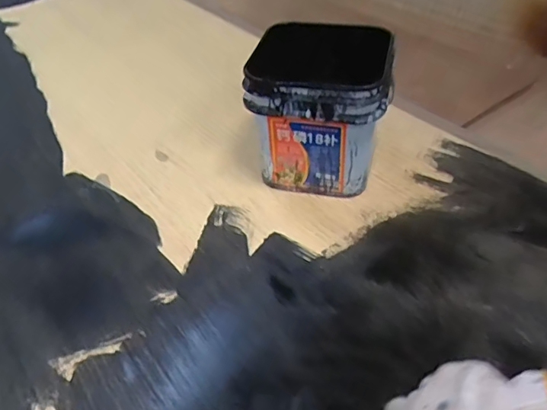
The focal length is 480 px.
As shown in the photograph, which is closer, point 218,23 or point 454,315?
point 454,315

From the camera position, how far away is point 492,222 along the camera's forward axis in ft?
2.31

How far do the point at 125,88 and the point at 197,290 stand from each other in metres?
0.58

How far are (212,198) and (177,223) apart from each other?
72 mm

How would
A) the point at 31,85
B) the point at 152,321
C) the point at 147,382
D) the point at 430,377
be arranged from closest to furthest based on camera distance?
the point at 430,377 < the point at 147,382 < the point at 152,321 < the point at 31,85

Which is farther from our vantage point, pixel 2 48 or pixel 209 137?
pixel 2 48

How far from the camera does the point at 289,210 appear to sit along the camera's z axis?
745 mm

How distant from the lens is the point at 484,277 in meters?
0.64

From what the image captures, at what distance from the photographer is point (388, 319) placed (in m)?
0.60

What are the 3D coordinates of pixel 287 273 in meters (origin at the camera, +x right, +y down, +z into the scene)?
(0.019, 0.093, 0.659)

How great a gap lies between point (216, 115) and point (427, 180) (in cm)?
40.9

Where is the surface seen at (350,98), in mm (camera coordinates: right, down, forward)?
(101, -138, 631)

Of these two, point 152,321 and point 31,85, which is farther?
point 31,85

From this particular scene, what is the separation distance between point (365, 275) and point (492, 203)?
24.5cm

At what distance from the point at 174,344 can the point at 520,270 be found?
0.46m

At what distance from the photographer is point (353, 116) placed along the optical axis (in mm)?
650

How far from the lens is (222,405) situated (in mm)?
538

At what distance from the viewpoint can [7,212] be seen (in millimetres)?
767

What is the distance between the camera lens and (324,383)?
54.0 cm

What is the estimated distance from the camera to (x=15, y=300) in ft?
2.10

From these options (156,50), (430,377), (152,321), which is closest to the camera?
(430,377)

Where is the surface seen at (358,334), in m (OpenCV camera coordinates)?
(0.102, 0.155, 0.582)

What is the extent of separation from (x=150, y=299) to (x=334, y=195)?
31.8cm
